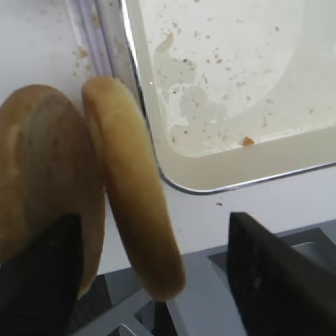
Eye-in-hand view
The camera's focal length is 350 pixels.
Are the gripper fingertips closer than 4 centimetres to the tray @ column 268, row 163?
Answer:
No
